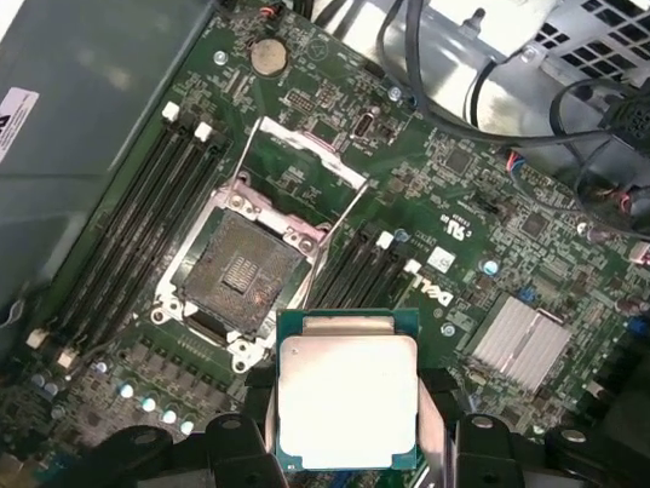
**Question:** relative to the camera, is the black socket at (237, 265) farther or closer than the cpu at (346, 397)?
**Answer:** Farther

**Question:** For a robot that picked up the black socket at (237, 265), which way would it carry it to reach the silver heatsink at (519, 342), left or right in the frame?
**Answer:** Right

**Question:** For the black socket at (237, 265), the stationary target, which direction must the cpu at (346, 397) be moved horizontally in the image?
**Answer:** Left

**Question:** To get the cpu at (346, 397) over to the silver heatsink at (519, 342), would it have to move closer to the camera or farther from the camera?
**Answer:** Farther

**Question:** For moving the cpu at (346, 397) to the black socket at (237, 265), state the direction in the image: up or down.
**Answer:** Up

